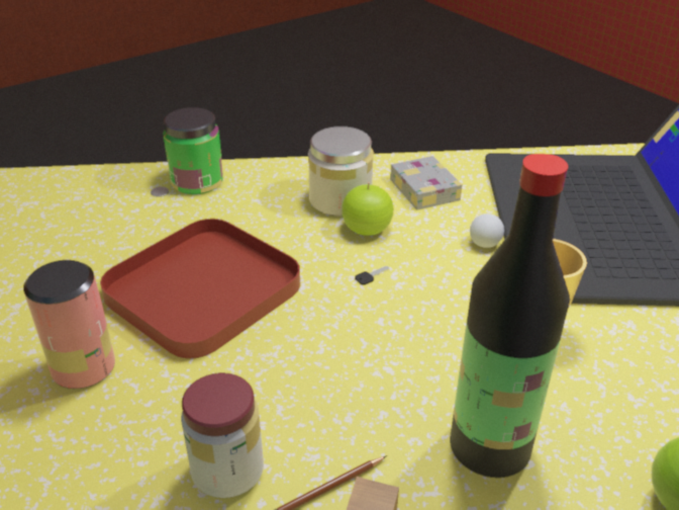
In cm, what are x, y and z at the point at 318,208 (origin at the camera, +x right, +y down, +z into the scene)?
(-2.8, -6.3, 99.9)

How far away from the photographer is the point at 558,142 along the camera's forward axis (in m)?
2.825

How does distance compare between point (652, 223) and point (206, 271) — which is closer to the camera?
point (206, 271)

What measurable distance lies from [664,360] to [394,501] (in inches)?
14.20

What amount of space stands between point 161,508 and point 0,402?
0.221 m

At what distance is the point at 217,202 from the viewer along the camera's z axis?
102.6 cm

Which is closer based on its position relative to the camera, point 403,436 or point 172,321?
point 403,436

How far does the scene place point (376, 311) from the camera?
0.844 m

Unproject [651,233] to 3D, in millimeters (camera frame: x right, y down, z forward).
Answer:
(399, -28, 949)

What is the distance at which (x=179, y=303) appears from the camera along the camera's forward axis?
2.785 feet

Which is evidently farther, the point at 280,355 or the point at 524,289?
the point at 280,355

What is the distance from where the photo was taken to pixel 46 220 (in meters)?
0.990

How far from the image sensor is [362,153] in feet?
3.119

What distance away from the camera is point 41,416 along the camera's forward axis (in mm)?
716

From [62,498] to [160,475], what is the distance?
0.086 metres

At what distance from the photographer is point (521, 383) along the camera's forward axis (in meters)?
0.590

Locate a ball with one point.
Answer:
(486, 230)

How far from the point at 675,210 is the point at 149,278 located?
2.249 feet

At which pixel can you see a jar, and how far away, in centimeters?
(337, 166), 95.0 centimeters
